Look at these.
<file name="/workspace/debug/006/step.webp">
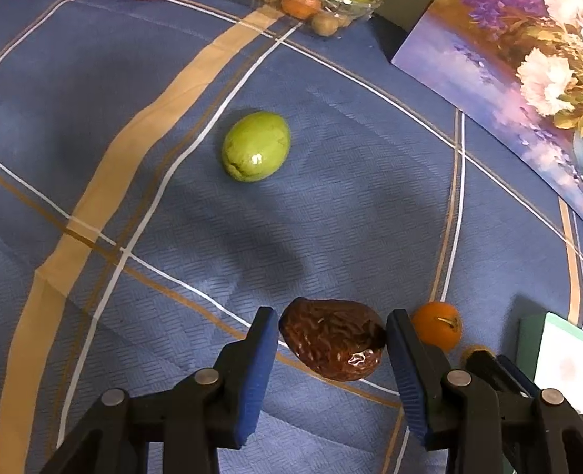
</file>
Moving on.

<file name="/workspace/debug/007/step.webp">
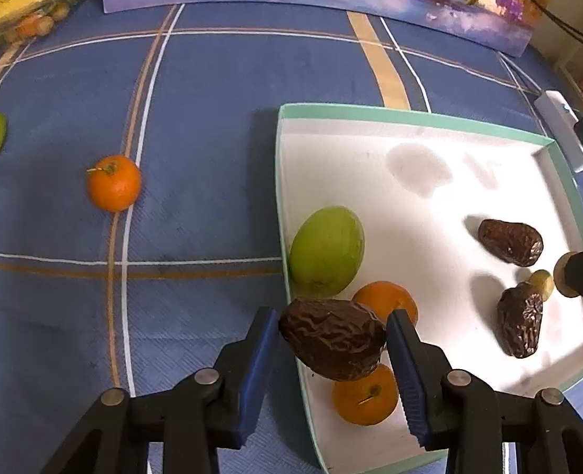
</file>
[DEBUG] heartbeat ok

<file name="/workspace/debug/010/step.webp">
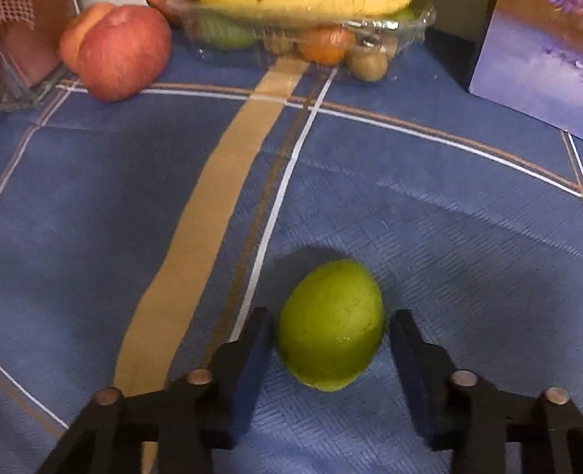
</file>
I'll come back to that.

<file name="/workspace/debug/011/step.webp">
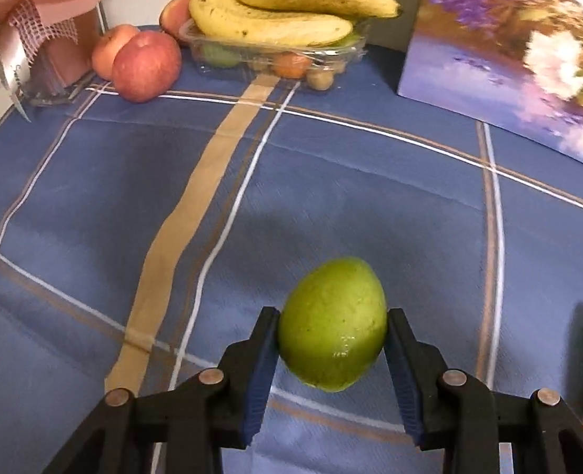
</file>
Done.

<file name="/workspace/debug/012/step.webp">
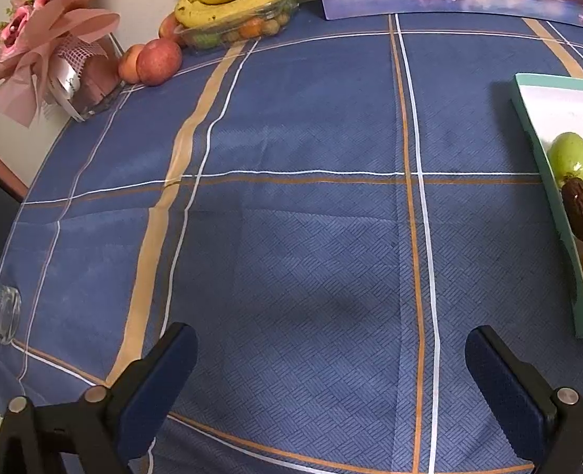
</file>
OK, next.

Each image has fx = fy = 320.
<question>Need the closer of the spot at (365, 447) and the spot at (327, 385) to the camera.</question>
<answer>The spot at (365, 447), it seems.</answer>
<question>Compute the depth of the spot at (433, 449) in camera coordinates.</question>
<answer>It's about 15.4 centimeters away.</answer>
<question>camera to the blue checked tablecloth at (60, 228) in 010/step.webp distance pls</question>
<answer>The blue checked tablecloth at (60, 228) in 010/step.webp sits about 15.8 centimeters away.</answer>
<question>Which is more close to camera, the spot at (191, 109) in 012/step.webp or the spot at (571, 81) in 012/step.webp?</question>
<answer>The spot at (571, 81) in 012/step.webp, by the look of it.</answer>
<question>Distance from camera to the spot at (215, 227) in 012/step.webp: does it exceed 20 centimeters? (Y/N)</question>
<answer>Y.</answer>
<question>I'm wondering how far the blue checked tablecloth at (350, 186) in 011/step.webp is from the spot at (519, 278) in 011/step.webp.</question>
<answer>Approximately 15.1 centimeters.</answer>
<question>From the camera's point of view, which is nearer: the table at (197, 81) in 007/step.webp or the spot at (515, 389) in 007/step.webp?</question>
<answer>The spot at (515, 389) in 007/step.webp sits closer.</answer>
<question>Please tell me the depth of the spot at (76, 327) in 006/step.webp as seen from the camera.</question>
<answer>14.0 centimeters from the camera.</answer>
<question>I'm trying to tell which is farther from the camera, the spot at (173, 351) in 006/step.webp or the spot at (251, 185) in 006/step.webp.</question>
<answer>The spot at (251, 185) in 006/step.webp, by depth.</answer>
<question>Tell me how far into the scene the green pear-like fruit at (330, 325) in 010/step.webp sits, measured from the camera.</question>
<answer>Close to 10.4 centimeters.</answer>
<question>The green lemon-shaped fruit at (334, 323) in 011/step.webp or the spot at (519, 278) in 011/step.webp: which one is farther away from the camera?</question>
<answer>Farther: the spot at (519, 278) in 011/step.webp</answer>
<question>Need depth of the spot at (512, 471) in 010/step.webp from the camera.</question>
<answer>Roughly 9.2 centimeters.</answer>
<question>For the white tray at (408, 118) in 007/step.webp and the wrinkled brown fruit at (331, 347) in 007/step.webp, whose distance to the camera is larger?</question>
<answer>The white tray is further.</answer>
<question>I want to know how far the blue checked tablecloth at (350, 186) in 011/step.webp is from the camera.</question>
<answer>It's roughly 23.8 centimeters from the lens.</answer>
